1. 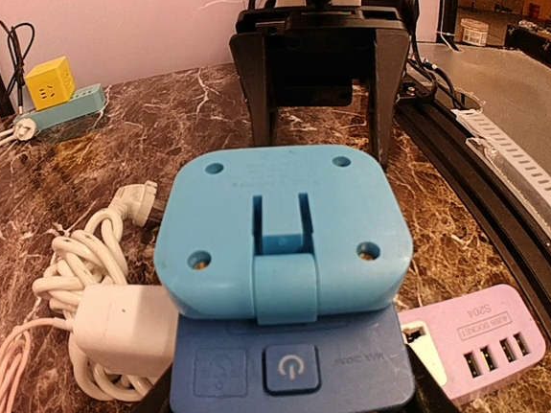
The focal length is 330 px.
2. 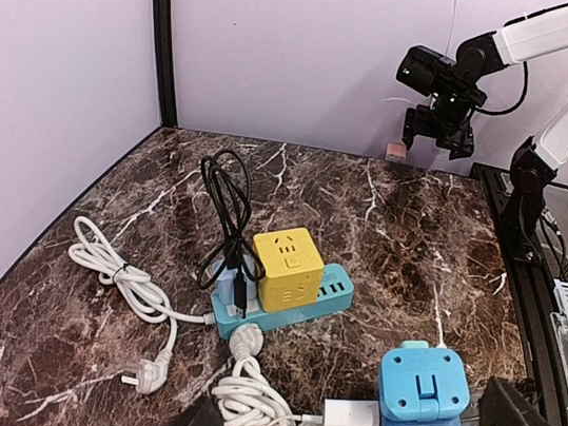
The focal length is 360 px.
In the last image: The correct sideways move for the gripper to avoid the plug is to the right.
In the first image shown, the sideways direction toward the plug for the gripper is left.
